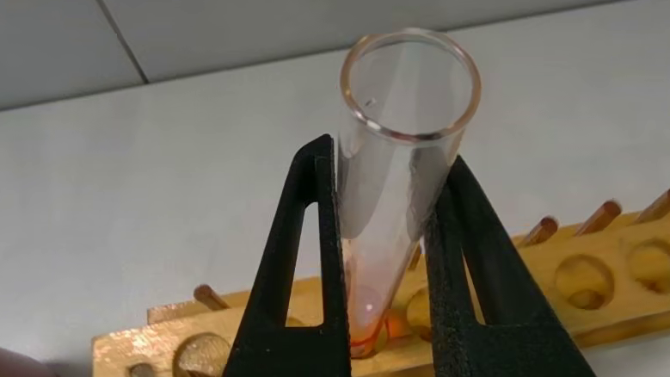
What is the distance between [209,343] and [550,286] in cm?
13.1

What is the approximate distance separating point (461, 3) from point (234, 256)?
21.6 centimetres

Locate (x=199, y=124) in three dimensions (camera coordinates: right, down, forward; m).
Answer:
(-0.087, -0.041, 0.355)

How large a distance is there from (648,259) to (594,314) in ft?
0.114

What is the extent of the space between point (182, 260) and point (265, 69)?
13.9cm

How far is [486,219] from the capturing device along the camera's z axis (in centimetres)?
10.2

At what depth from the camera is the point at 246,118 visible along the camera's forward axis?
355mm

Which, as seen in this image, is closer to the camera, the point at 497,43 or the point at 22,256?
the point at 22,256

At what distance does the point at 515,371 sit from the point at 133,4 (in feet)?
0.999

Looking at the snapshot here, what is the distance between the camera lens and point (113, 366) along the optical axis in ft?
0.674

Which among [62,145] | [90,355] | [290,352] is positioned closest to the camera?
[290,352]

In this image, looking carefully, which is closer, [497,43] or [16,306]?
[16,306]

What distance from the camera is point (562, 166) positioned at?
329 millimetres

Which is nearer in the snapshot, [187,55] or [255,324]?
[255,324]

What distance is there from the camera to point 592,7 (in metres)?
0.381

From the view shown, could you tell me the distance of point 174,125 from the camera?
1.167 ft

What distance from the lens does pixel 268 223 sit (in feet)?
1.058

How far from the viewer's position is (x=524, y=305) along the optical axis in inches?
3.30

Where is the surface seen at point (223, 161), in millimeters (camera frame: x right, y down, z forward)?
(-69, -17, 343)

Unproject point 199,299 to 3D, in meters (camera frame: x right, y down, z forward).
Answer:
(-0.056, 0.045, 0.228)

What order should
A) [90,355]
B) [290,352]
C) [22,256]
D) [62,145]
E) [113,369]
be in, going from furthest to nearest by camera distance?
[62,145]
[22,256]
[90,355]
[113,369]
[290,352]

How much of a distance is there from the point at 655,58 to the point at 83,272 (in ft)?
1.246

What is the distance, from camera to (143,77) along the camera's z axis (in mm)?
369
